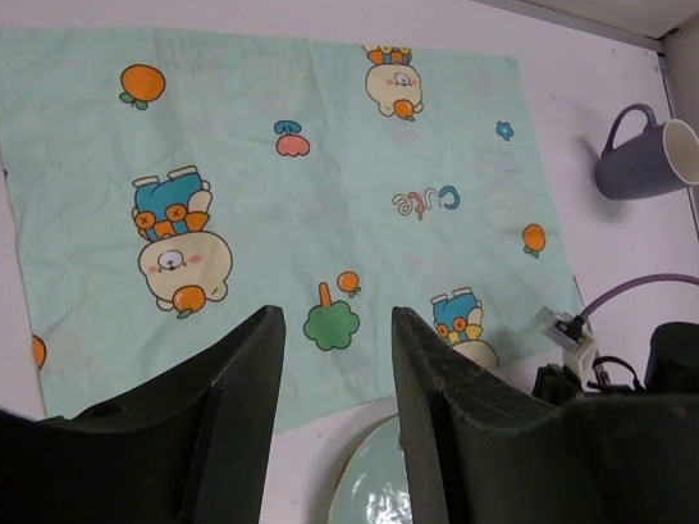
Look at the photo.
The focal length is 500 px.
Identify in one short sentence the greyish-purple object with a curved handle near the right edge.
It is a mug.

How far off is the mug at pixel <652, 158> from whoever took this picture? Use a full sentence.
From where the picture was taken, the mug at pixel <652, 158> is about 23.0 inches away.

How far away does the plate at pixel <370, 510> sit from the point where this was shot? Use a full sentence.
The plate at pixel <370, 510> has a depth from the camera of 17.2 inches.

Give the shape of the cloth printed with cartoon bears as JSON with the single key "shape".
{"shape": "rectangular"}

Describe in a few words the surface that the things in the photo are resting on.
A plain, pale, flat surface

